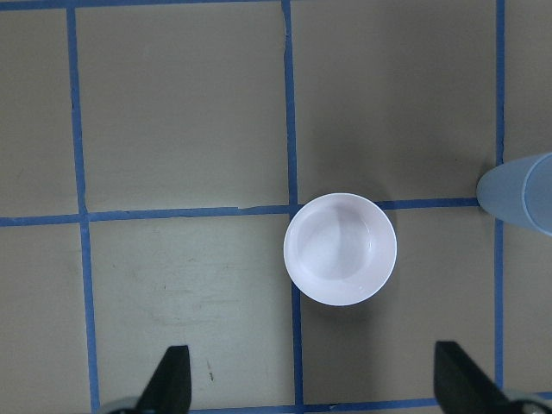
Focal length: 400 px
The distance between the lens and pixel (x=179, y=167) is 458 millimeters.
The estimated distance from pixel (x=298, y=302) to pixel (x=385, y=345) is 115 millimeters.
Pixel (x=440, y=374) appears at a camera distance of 141 millimeters.
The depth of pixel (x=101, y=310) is 465 millimeters.
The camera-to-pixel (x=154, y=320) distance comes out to 467 millimeters.
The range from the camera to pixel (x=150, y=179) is 458 millimeters.
